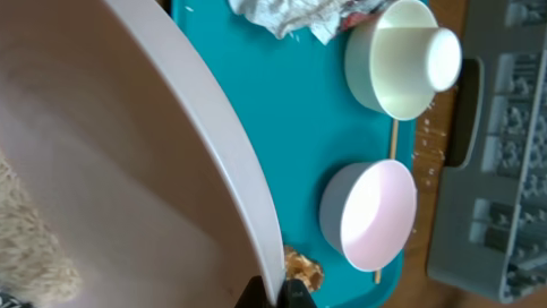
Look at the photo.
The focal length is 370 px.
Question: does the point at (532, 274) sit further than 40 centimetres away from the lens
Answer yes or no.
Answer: yes

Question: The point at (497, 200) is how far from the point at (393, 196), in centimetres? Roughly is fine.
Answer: Approximately 16 centimetres.

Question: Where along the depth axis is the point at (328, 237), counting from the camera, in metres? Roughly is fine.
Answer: Maybe 0.37 metres.

